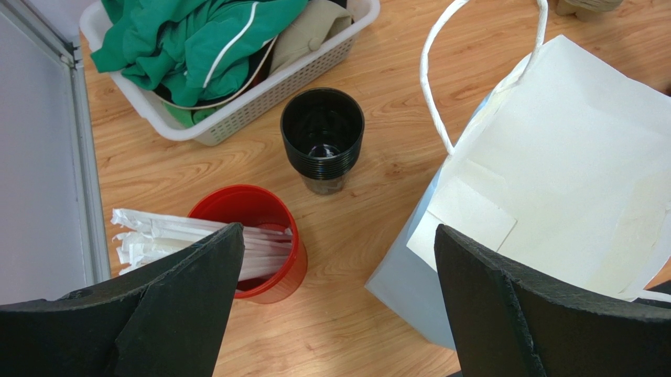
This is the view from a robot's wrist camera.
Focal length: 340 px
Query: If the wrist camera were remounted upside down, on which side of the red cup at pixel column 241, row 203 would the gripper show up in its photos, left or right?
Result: left
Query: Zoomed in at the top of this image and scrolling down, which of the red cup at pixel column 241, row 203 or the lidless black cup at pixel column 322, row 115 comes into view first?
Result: the lidless black cup
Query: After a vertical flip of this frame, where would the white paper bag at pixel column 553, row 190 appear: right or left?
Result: right
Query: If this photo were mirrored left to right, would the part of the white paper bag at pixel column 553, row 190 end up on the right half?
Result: no
